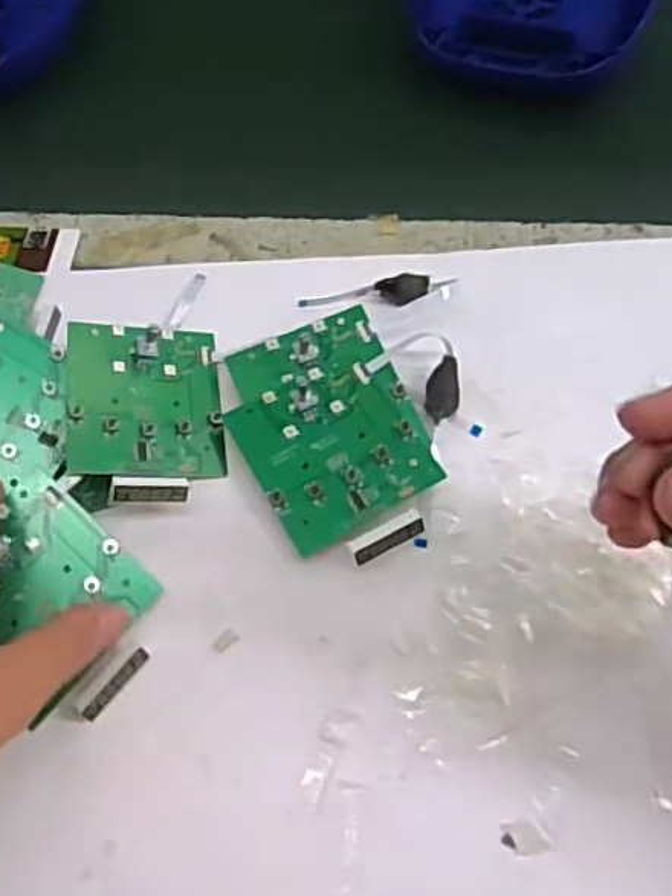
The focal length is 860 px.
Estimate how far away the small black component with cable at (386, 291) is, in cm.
45.5
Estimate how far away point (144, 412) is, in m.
0.402
